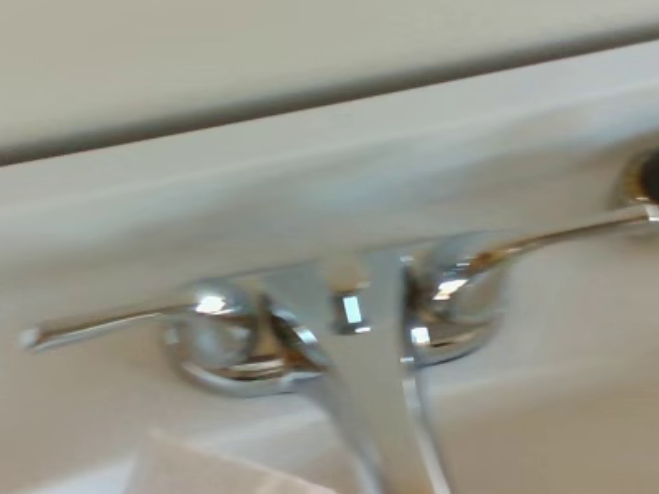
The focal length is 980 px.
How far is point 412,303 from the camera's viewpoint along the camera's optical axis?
380 millimetres

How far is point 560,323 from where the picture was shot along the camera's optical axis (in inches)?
17.44

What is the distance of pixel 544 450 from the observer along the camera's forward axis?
0.43 meters

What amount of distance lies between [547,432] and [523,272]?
71mm

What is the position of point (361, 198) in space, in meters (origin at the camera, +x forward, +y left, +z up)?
(0.424, -0.014, 0.021)

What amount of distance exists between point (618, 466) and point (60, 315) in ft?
0.81

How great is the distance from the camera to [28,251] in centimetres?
39.3

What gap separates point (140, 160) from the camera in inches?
14.62

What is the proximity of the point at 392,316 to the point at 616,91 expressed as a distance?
0.431 ft

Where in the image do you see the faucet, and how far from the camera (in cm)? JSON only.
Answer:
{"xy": [341, 348], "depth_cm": 35.7}

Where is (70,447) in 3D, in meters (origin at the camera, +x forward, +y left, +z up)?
(0.401, 0.106, -0.082)

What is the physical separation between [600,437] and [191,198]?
0.672 feet

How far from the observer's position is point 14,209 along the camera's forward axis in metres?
0.36

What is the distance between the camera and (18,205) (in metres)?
0.36

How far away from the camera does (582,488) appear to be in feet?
1.40
